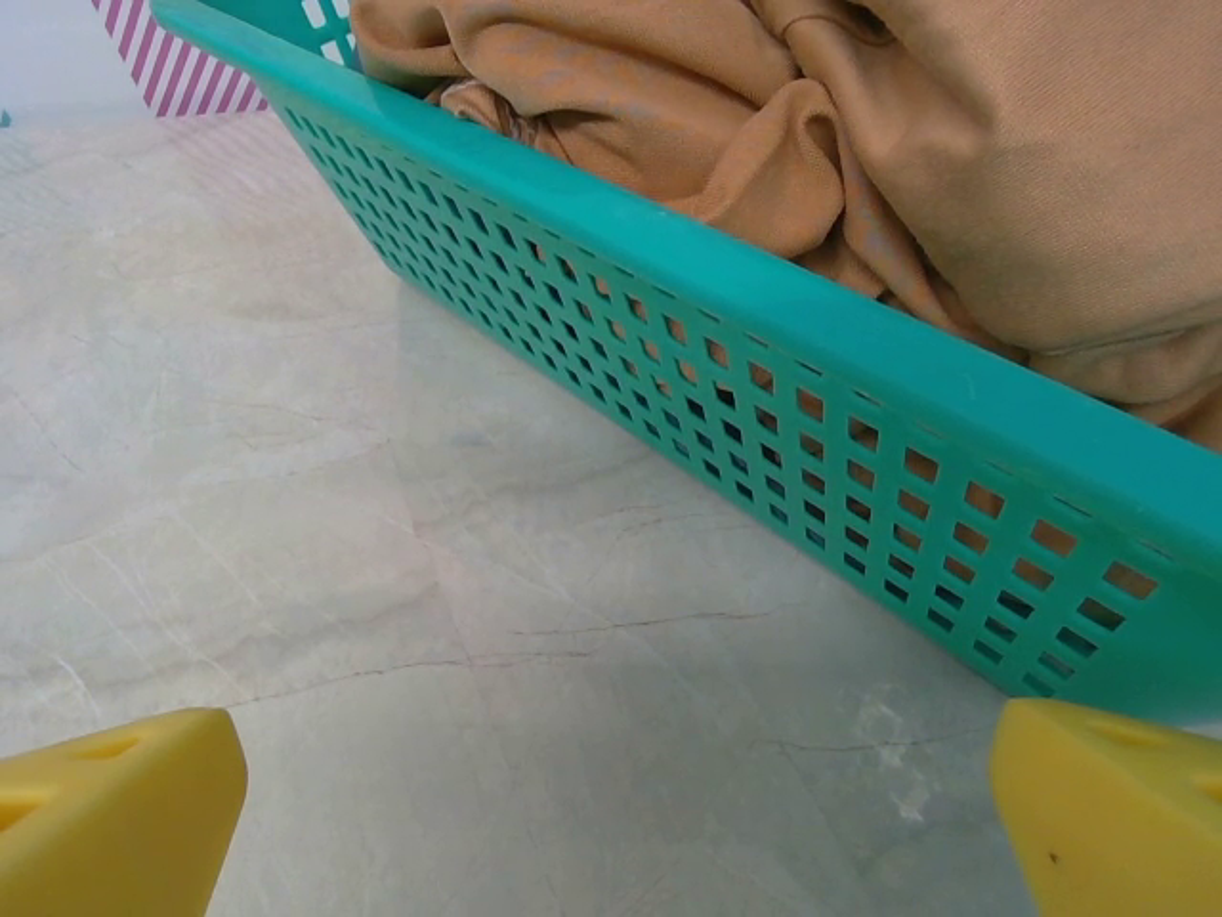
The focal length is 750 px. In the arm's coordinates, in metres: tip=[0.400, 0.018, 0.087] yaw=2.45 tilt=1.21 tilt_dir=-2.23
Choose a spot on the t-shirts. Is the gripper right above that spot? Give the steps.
T-shirts: pixel (917, 134)
Where the gripper would land: (642, 896)
Offset right in the picture ≈ 0.052 m
Offset up in the picture ≈ 0.080 m
Picture right, in the arm's axes = (cos(yaw), sin(yaw)) = (cos(2.45), sin(2.45)) = (-0.770, 0.638)
Picture up, in the arm's axes = (-sin(yaw), cos(yaw)) = (-0.638, -0.770)
Move = offset right × picture right + offset up × picture up = 0.052 × (-0.770, 0.638) + 0.080 × (-0.638, -0.770) = (-0.091, -0.028) m
Target = tip + move = (0.400, 0.018) + (-0.091, -0.028) = (0.309, -0.010) m
Length of the move = √((-0.091)² + (-0.028)²) = 0.095 m
Lined up (within 0.02 m)? 0.095 ≥ 0.02, so no
